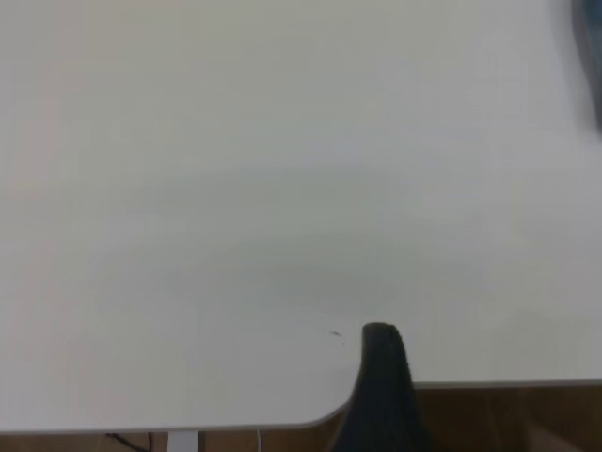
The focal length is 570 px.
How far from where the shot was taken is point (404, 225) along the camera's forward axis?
0.425 meters

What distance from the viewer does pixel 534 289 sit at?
39.7cm

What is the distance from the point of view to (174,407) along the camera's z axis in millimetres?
356

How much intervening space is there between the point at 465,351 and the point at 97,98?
0.360m

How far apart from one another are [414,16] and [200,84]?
0.642 feet

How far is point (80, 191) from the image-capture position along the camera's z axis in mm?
444

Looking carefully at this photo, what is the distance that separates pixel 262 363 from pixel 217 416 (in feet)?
0.139

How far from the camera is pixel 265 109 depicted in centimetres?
48.5

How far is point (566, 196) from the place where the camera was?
436mm

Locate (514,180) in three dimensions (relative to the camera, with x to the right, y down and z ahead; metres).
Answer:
(0.158, -0.040, 0.443)

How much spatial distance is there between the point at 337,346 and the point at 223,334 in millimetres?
76

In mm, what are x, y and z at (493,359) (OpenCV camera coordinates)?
(118, 81, 370)

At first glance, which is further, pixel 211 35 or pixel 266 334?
pixel 211 35

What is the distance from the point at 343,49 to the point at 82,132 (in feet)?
0.766

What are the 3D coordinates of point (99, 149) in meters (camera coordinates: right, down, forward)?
(-0.167, -0.067, 0.466)

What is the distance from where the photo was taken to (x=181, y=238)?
42.1 centimetres

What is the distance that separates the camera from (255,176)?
0.451 meters

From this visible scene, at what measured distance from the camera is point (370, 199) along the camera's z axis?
43.8 cm

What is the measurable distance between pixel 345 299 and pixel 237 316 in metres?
0.074

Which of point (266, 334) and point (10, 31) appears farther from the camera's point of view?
point (10, 31)

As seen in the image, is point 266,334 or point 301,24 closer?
point 266,334
